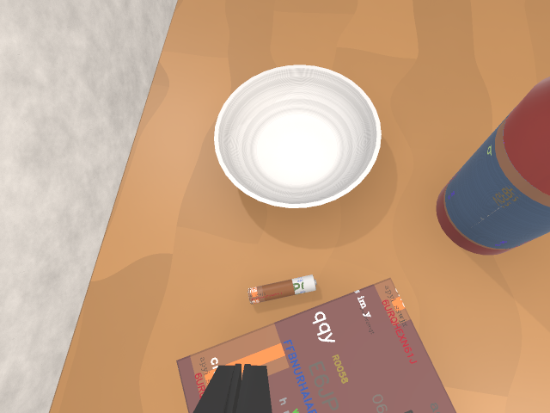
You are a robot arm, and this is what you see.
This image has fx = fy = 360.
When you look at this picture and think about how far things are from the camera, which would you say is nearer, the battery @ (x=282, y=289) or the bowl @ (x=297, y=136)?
battery
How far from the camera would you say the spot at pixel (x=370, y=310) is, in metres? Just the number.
0.161
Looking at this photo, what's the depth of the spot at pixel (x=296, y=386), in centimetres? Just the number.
15.2
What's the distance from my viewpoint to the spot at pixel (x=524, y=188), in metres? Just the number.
0.164
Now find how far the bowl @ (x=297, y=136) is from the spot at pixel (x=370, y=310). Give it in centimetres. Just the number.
15.7
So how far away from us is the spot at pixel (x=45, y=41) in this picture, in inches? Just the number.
24.4
